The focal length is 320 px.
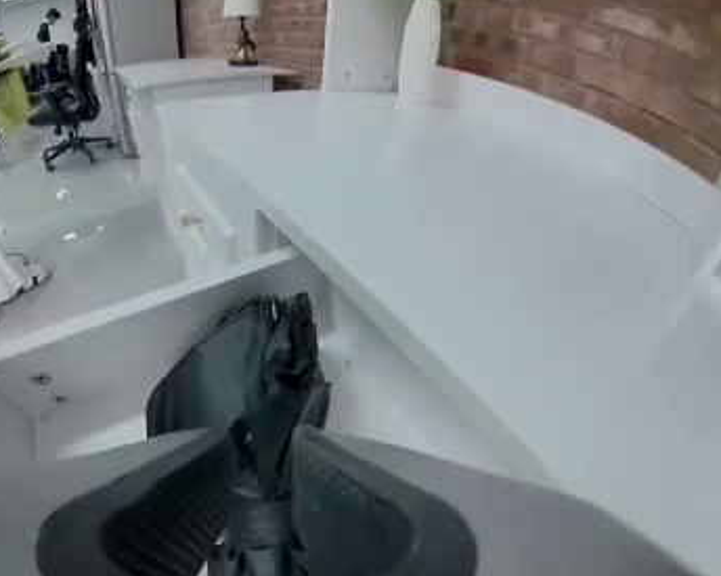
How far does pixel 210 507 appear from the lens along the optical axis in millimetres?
91

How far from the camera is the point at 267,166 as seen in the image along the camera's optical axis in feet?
0.92

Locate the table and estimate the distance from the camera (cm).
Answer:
(487, 244), 24.3 cm

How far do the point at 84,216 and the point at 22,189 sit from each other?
89.0cm

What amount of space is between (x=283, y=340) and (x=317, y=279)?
10.4cm

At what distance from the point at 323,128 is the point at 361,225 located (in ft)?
0.80

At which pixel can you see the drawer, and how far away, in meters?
(91, 338), 0.160 meters

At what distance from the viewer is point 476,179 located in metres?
0.34

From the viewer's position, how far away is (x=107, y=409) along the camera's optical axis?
192 millimetres

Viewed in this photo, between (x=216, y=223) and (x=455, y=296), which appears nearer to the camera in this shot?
(x=455, y=296)

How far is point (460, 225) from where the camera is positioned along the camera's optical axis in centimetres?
25.6

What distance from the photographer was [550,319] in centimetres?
19.7

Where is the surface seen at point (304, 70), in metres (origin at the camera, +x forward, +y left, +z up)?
(1.074, 0.170, 0.849)

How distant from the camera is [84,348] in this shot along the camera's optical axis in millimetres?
161

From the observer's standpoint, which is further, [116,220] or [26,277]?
[116,220]

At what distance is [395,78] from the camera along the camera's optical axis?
0.74 m

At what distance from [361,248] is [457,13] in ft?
2.58

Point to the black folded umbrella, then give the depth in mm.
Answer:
(252, 371), 167 mm

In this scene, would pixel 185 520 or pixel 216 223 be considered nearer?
pixel 185 520

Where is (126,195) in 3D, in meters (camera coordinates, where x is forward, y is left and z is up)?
(1.561, 1.429, 0.588)
